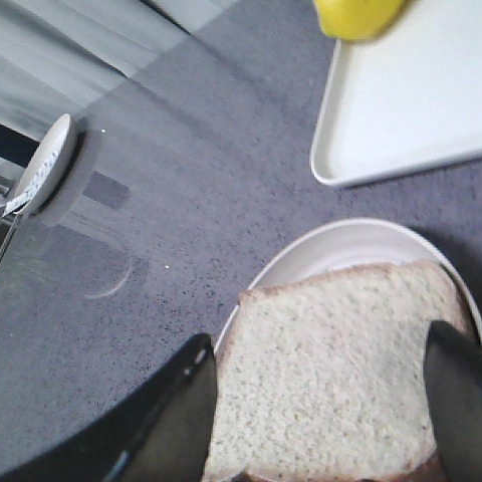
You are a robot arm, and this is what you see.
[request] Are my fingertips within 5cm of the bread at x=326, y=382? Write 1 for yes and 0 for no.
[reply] 0
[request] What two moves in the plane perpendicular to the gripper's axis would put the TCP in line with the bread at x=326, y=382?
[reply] 0.2cm right, 5.8cm down
